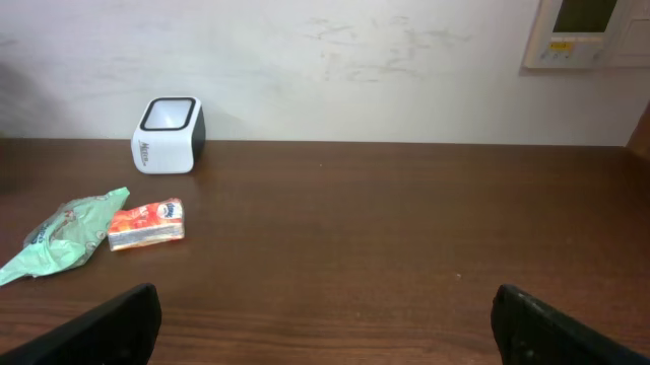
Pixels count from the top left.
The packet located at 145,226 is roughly 4.7 cm across.
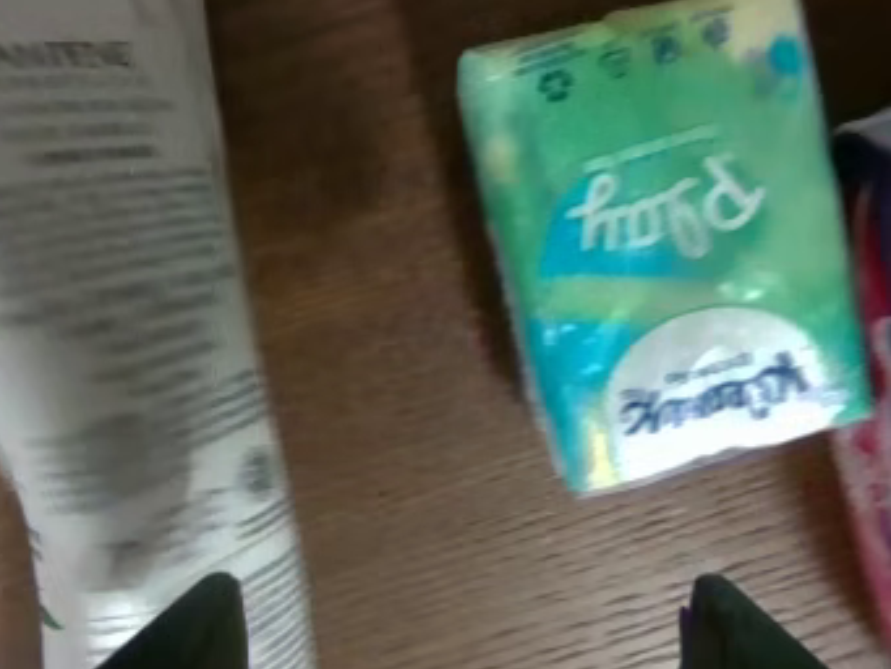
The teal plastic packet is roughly 5.2 cm across.
